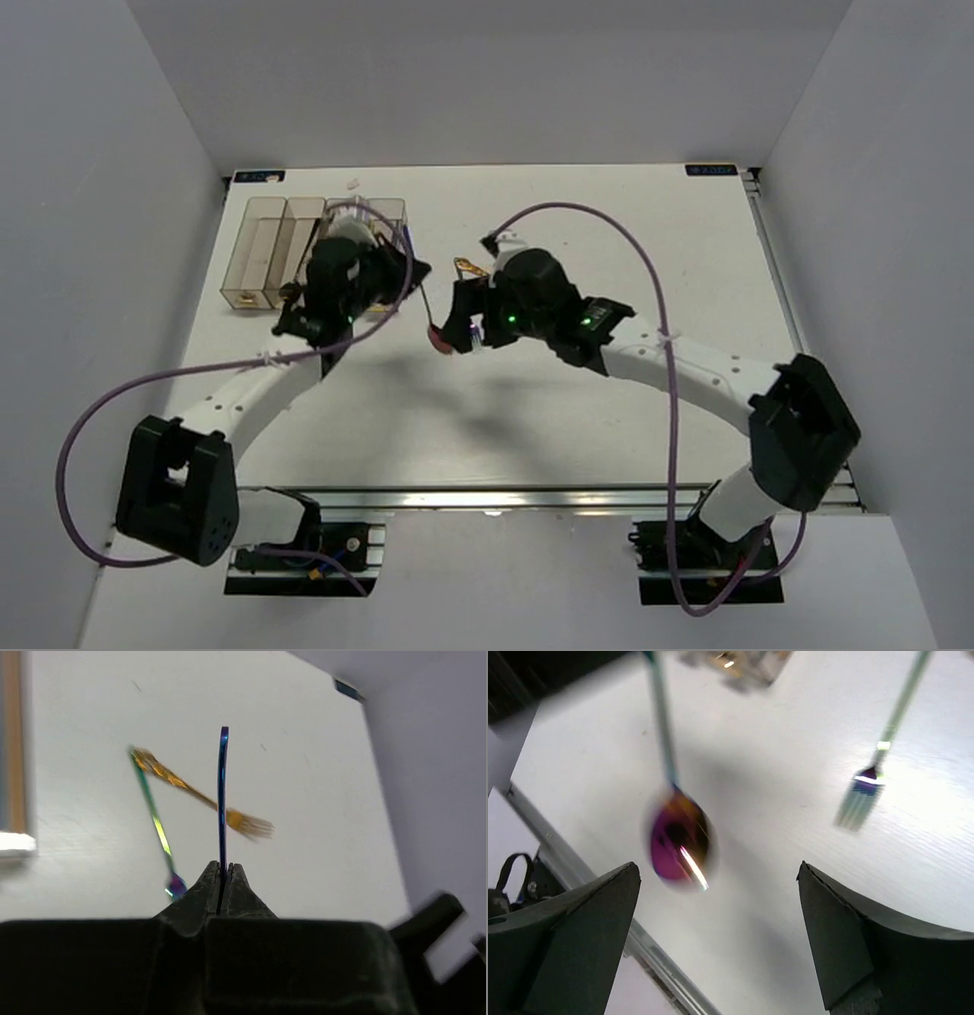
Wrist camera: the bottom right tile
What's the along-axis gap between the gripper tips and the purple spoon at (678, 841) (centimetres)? 2.3 centimetres.
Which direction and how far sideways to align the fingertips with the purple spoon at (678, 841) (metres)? About 0.023 metres to the left, I think.
